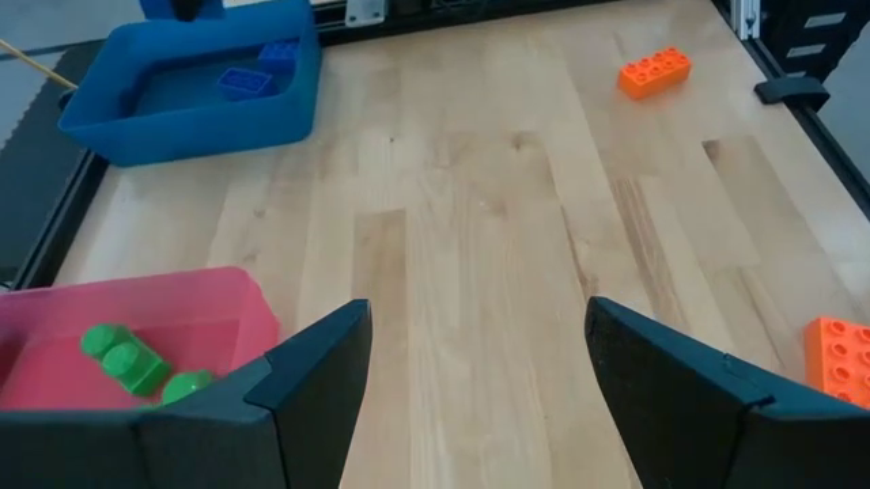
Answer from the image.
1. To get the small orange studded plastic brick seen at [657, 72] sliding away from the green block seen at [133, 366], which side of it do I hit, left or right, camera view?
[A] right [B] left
B
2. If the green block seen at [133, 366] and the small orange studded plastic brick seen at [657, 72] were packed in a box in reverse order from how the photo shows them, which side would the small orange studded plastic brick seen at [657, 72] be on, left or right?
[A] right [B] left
B
